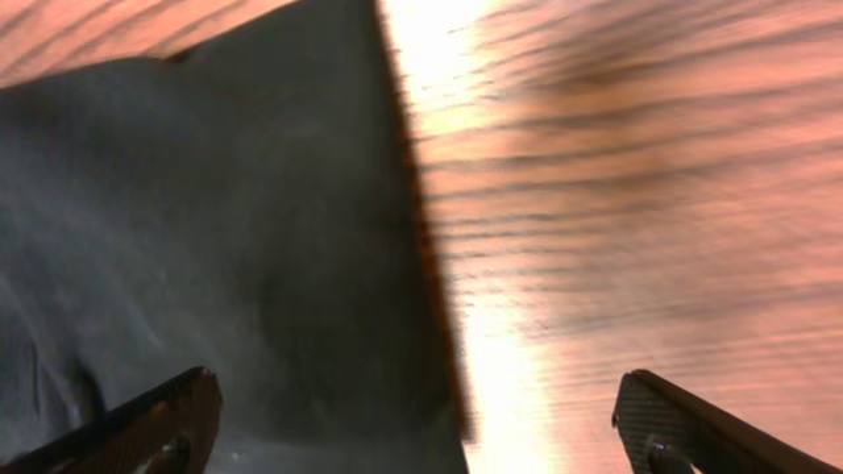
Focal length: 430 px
fingertip-to-grey garment at [208, 249] distance: 9.9 centimetres.
